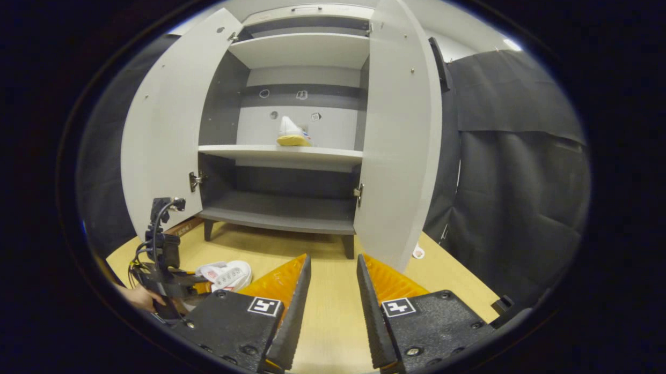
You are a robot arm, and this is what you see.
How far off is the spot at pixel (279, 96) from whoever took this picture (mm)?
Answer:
531 mm
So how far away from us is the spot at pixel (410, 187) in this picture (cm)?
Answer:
15.4 cm
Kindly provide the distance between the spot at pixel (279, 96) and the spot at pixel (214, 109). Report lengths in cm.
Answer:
26.2 cm
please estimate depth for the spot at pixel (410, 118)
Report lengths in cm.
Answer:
15.1 cm
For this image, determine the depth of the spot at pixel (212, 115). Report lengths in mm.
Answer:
352 mm
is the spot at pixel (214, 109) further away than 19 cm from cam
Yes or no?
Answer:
yes
